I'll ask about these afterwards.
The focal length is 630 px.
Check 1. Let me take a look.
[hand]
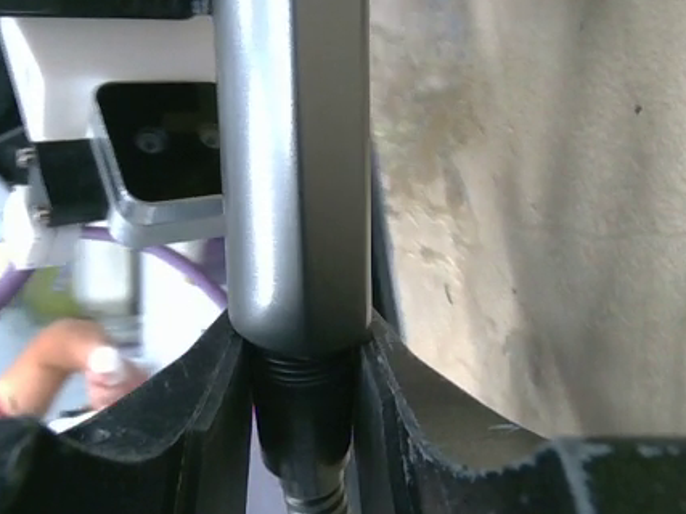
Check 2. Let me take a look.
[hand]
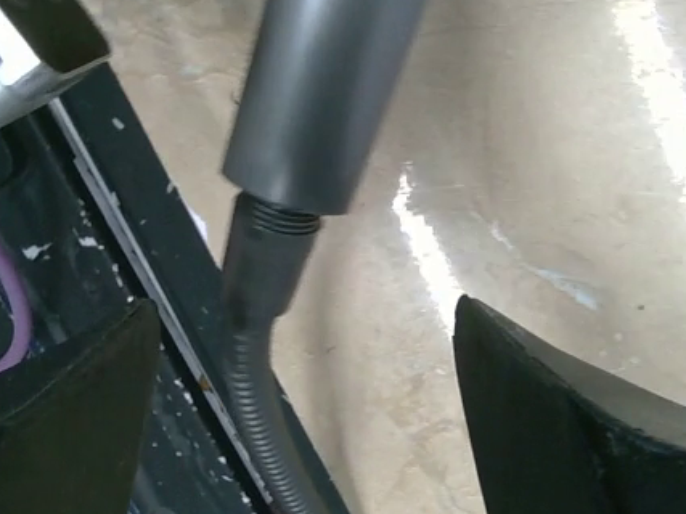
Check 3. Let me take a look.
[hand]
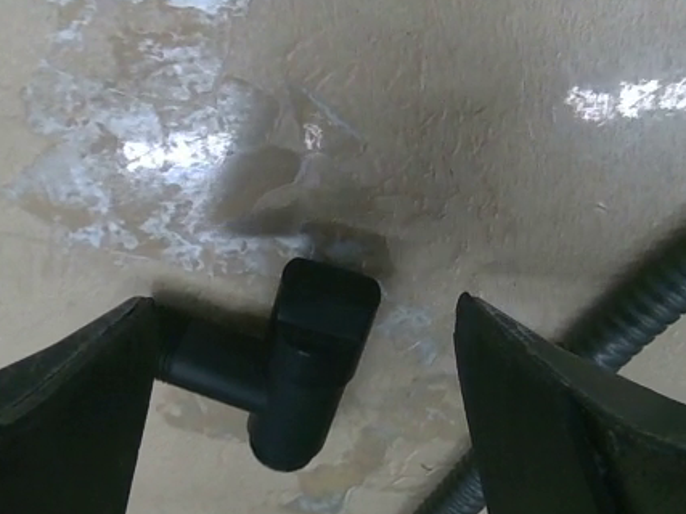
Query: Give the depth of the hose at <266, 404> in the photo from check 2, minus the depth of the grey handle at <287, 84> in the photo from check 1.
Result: 82 mm
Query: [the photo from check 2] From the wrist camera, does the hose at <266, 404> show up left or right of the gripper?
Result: left
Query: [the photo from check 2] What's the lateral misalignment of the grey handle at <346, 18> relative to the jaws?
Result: 8 mm to the right
